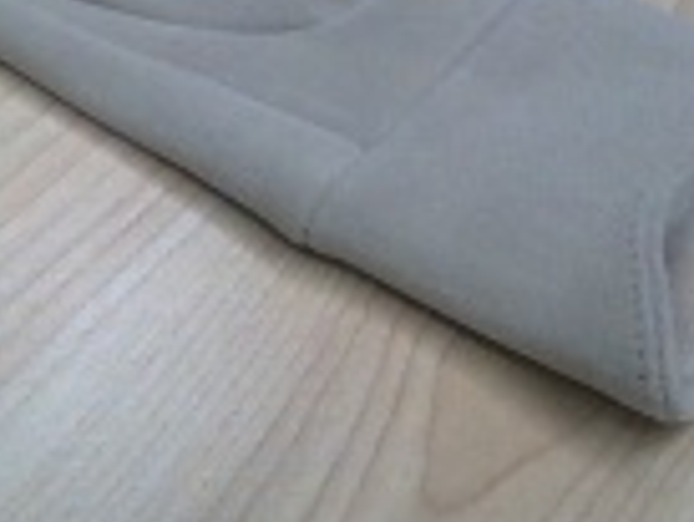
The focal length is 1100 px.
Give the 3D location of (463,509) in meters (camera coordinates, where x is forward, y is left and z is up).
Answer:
(0.142, -0.014, -0.030)

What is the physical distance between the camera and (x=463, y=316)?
15.8cm

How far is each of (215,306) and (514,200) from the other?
0.151 ft

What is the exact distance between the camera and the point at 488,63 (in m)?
0.183

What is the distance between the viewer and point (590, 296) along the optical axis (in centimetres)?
15.2

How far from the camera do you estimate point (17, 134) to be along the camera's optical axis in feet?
0.570

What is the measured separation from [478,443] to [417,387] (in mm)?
11

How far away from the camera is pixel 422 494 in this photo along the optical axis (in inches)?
5.61

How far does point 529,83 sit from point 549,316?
0.046 meters

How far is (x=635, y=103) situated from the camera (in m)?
0.179

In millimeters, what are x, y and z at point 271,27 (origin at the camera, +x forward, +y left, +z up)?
(190, 14, 41)

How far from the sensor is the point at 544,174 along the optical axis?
166 mm

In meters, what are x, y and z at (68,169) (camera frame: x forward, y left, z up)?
(0.170, 0.044, 0.014)

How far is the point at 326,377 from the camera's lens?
152 mm

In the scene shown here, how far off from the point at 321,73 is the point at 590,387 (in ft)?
0.217

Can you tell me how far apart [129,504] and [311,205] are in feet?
0.170

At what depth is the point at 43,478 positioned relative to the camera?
13.5 cm
